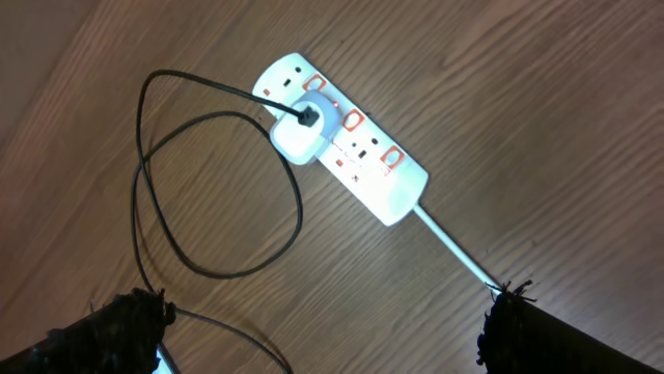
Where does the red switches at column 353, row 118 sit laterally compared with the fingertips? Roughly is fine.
23 millimetres to the right
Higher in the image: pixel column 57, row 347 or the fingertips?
the fingertips
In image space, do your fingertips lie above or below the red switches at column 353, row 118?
below
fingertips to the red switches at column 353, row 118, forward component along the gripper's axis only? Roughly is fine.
262 millimetres
